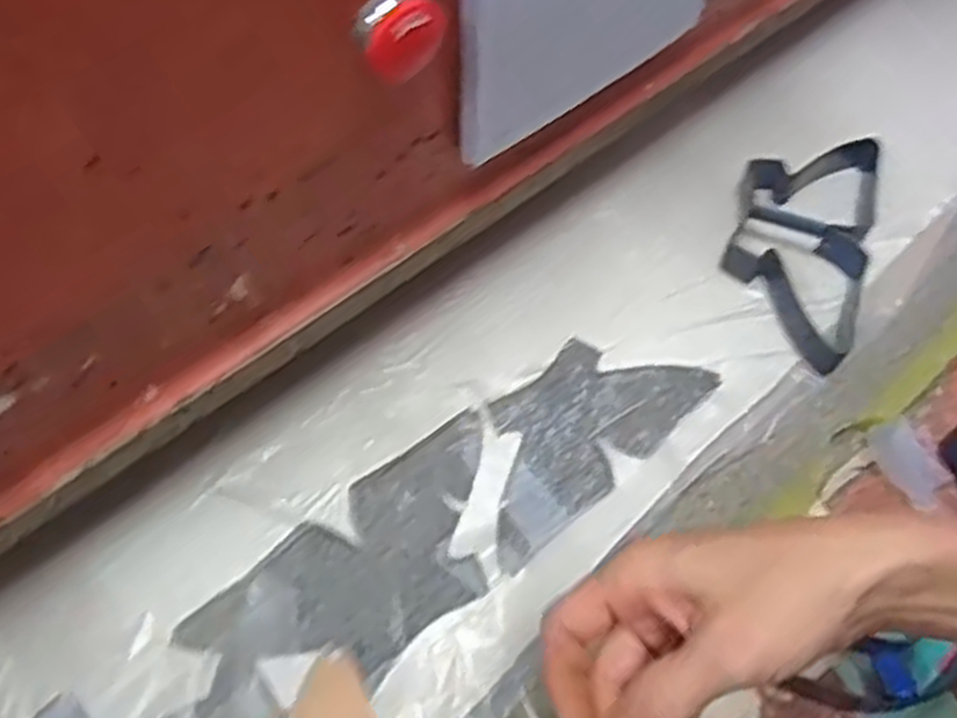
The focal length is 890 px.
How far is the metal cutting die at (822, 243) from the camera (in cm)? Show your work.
Edges: (865, 137), (820, 376)
True size ≈ 17.7 cm
Apparent size = sqrt((865 - 820)^2 + (376 - 137)^2) = 243 px
Depth = focal length * true size / apparent size = 890 * 17.7 / 243 = 64.8 cm
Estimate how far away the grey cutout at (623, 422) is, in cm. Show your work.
Edges: (500, 551), (715, 372)
True size ≈ 17.7 cm
Apparent size = sqrt((715 - 500)^2 + (551 - 372)^2) = 280 px
Depth = focal length * true size / apparent size = 890 * 17.7 / 280 = 56.3 cm
